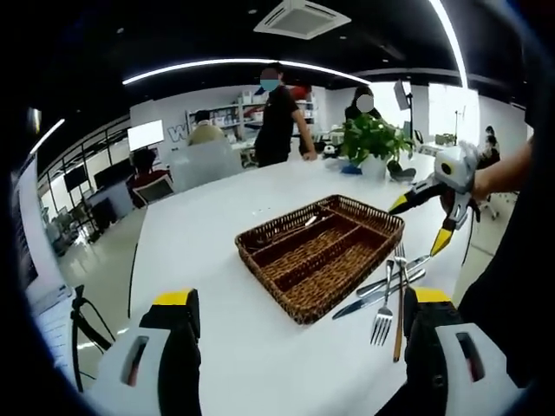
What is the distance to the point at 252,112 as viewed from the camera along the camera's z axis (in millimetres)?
4703

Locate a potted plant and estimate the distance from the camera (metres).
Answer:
(375, 143), 0.732 metres

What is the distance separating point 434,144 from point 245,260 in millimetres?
4225

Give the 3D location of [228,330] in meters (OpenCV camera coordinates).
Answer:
(-0.106, 0.188, 0.237)

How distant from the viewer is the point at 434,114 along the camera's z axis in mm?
3327

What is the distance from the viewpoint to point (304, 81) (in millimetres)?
4896

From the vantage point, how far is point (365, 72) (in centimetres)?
399.2

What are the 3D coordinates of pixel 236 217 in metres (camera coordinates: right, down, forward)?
(-0.197, 0.012, 0.603)

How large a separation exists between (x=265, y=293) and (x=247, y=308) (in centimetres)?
4.8

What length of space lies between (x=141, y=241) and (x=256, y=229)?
0.46 metres

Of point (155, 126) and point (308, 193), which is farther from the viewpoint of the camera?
point (155, 126)

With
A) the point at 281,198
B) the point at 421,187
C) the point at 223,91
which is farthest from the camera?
the point at 223,91

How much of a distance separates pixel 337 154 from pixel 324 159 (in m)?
0.12

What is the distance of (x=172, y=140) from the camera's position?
12.921 ft

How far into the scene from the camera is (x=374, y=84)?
4310 mm

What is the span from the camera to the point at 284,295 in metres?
0.26

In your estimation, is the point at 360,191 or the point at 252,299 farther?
the point at 360,191

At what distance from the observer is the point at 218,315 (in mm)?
262
